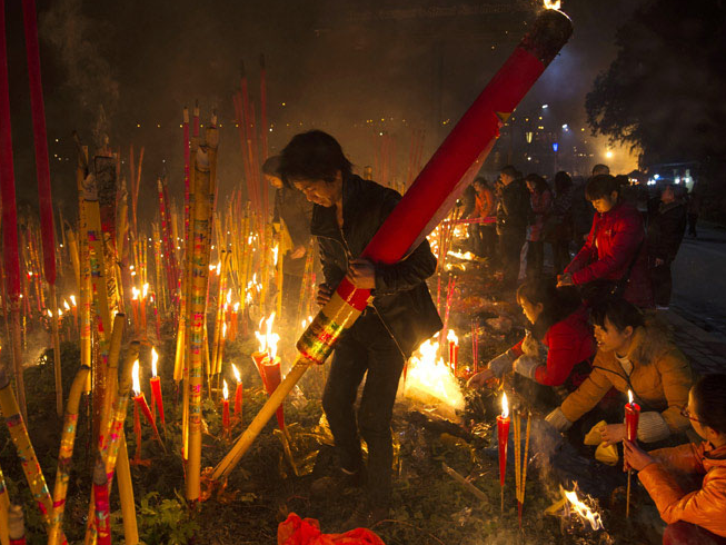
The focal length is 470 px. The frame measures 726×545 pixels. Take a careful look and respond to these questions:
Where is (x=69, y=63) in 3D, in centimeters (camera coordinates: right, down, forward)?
(-659, -467, 1011)

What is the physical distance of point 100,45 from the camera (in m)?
11.2

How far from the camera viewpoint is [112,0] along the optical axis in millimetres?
11172

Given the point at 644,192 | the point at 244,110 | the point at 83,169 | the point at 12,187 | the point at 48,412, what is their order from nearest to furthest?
the point at 83,169, the point at 12,187, the point at 48,412, the point at 244,110, the point at 644,192

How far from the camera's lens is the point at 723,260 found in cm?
1084

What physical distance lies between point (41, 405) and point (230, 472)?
167cm

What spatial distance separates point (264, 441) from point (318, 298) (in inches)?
53.7

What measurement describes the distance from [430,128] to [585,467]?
2065cm

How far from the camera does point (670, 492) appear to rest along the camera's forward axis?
7.55 ft

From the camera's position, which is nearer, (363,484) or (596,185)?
(363,484)

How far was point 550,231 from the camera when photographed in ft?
25.9

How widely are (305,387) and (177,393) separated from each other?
133 cm

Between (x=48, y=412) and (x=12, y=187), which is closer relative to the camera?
(x=12, y=187)

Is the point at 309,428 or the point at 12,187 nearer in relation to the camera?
the point at 12,187

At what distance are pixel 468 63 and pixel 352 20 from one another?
6080 mm

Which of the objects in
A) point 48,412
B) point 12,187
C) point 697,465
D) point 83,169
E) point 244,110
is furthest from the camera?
point 244,110

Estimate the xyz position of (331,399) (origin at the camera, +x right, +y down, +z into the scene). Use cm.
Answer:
(-18, 69, 257)

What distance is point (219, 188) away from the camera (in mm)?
16822

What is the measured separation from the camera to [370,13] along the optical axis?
76.2ft

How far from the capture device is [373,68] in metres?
21.8

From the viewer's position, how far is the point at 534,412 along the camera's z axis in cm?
382

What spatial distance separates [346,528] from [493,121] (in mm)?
2095

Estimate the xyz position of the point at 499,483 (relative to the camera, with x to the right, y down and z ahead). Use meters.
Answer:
(0.79, 1.24, 2.85)
